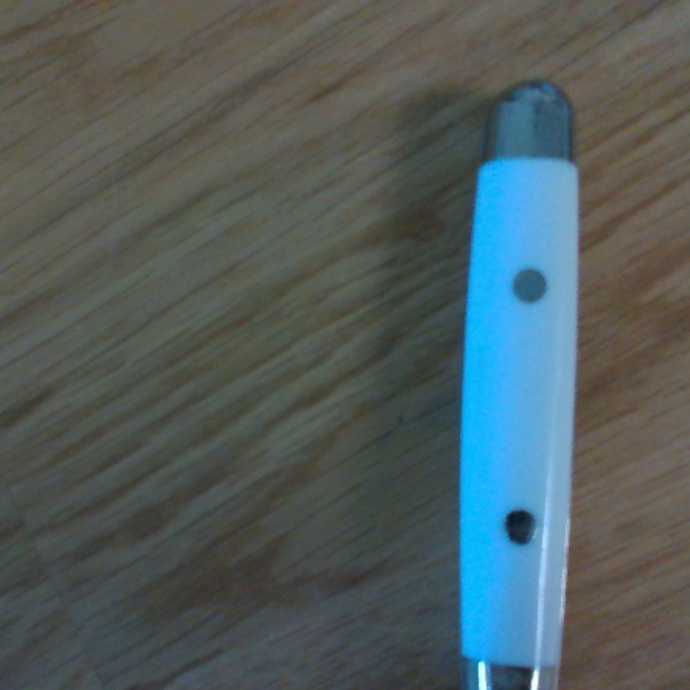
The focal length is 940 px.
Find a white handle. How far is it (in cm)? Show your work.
Location: (519, 420)
Endpoints: (460, 411), (574, 416)
Size in the image = sqrt((574 - 460)^2 + (416 - 411)^2) = 114 px
Physical size ≈ 1.5 cm
Distance from the camera = focal length * physical size / size in the image = 940 * 1.5 / 114 = 12.4 cm
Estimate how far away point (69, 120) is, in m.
0.155
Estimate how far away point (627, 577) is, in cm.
14.6
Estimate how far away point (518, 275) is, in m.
0.134
